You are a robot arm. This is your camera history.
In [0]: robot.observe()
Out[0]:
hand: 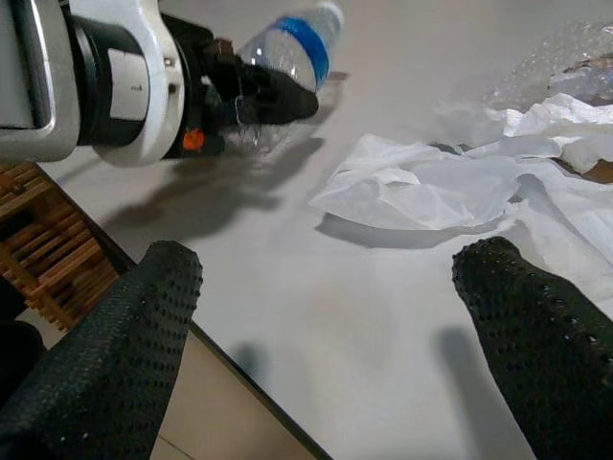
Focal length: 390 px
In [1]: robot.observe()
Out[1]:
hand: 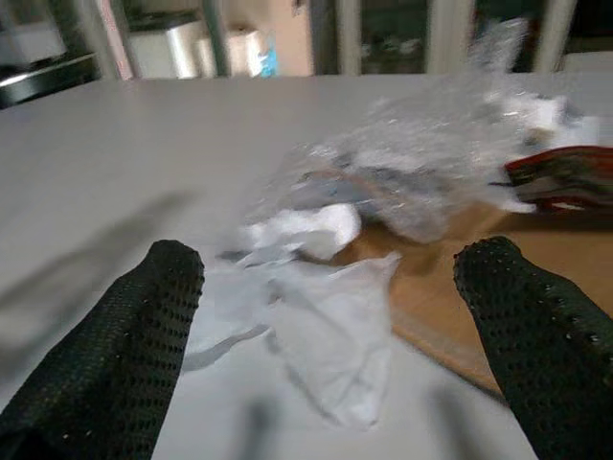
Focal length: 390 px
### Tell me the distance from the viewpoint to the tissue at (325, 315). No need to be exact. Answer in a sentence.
The depth at the tissue at (325, 315) is 189 mm.

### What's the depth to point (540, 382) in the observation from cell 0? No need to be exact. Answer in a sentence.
The photo places point (540, 382) in the observation from cell 0 at a depth of 70 mm.

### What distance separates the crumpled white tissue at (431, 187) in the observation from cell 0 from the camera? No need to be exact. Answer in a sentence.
The crumpled white tissue at (431, 187) in the observation from cell 0 lies at roughly 187 mm from the camera.

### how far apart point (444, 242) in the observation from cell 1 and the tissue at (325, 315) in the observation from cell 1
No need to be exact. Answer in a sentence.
The distance separating point (444, 242) in the observation from cell 1 and the tissue at (325, 315) in the observation from cell 1 is roughly 98 mm.

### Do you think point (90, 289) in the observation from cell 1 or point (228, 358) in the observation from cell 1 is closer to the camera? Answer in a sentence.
Comparing point (90, 289) in the observation from cell 1 with point (228, 358) in the observation from cell 1, the nearer to the camera is point (228, 358) in the observation from cell 1.

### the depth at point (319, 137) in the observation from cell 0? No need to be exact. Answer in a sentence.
Seen from the camera, point (319, 137) in the observation from cell 0 lies at a depth of 256 mm.

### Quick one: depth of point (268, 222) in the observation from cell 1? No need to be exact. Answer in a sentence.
Point (268, 222) in the observation from cell 1 is at a depth of 236 mm.

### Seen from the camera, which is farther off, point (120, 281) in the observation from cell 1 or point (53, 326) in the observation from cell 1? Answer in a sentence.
Of point (120, 281) in the observation from cell 1 and point (53, 326) in the observation from cell 1, the one with the larger depth is point (53, 326) in the observation from cell 1.

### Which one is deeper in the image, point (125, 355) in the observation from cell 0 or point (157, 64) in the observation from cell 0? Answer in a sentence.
Comparing point (157, 64) in the observation from cell 0 with point (125, 355) in the observation from cell 0, the object at greater depth is point (157, 64) in the observation from cell 0.

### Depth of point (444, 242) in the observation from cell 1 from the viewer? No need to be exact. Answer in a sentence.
The distance from the camera to point (444, 242) in the observation from cell 1 is 241 mm.

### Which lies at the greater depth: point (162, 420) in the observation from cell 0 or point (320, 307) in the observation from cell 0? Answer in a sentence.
Ranking point (162, 420) in the observation from cell 0 and point (320, 307) in the observation from cell 0 by depth, the farther comes out as point (320, 307) in the observation from cell 0.

